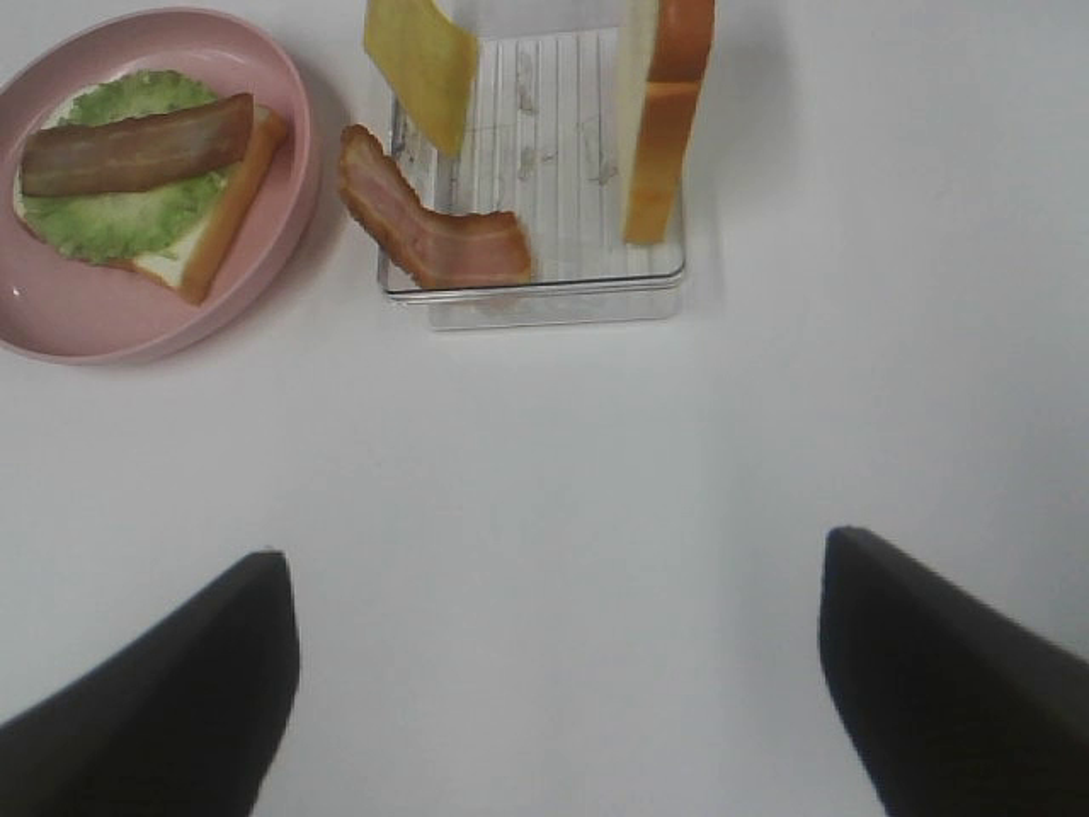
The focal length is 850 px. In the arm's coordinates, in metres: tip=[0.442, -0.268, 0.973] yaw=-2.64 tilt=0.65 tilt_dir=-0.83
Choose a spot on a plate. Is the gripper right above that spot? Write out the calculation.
Plate: pixel (65, 310)
Going straight down, the gripper lands at: (634, 604)
Gap right in the picture: about -0.287 m
Gap up in the picture: about 0.146 m
Picture right, in the arm's axes = (cos(yaw), sin(yaw)) = (cos(-2.64), sin(-2.64)) = (-0.877, -0.481)
Picture up, in the arm's axes = (-sin(yaw), cos(yaw)) = (0.481, -0.877)
Move = gap right * picture right + gap up * picture up = -0.287 * (-0.877, -0.481) + 0.146 * (0.481, -0.877) = (0.322, 0.010) m
Target = tip + move = (0.442, -0.268) + (0.322, 0.010) = (0.764, -0.258) m
Distance to move = sqrt(0.322^2 + 0.010^2) = 0.322 m
Lined up (within 0.02 m)? 0.322 >= 0.02, so no
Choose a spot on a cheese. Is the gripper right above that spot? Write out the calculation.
Cheese: pixel (421, 51)
Going straight down, the gripper lands at: (634, 604)
Gap right in the picture: about -0.094 m
Gap up in the picture: about 0.255 m
Picture right, in the arm's axes = (cos(yaw), sin(yaw)) = (cos(-2.64), sin(-2.64)) = (-0.877, -0.481)
Picture up, in the arm's axes = (-sin(yaw), cos(yaw)) = (0.481, -0.877)
Move = gap right * picture right + gap up * picture up = -0.094 * (-0.877, -0.481) + 0.255 * (0.481, -0.877) = (0.205, -0.178) m
Target = tip + move = (0.442, -0.268) + (0.205, -0.178) = (0.647, -0.446) m
Distance to move = sqrt(0.205^2 + (-0.178)^2) = 0.271 m
Lined up (within 0.02 m)? 0.271 >= 0.02, so no
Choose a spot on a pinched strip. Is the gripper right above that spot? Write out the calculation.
Pinched strip: pixel (142, 154)
Going straight down, the gripper lands at: (634, 604)
Gap right in the picture: about -0.242 m
Gap up in the picture: about 0.220 m
Picture right, in the arm's axes = (cos(yaw), sin(yaw)) = (cos(-2.64), sin(-2.64)) = (-0.877, -0.481)
Picture up, in the arm's axes = (-sin(yaw), cos(yaw)) = (0.481, -0.877)
Move = gap right * picture right + gap up * picture up = -0.242 * (-0.877, -0.481) + 0.220 * (0.481, -0.877) = (0.318, -0.077) m
Target = tip + move = (0.442, -0.268) + (0.318, -0.077) = (0.760, -0.345) m
Distance to move = sqrt(0.318^2 + (-0.077)^2) = 0.327 m
Lined up (within 0.02 m)? 0.327 >= 0.02, so no
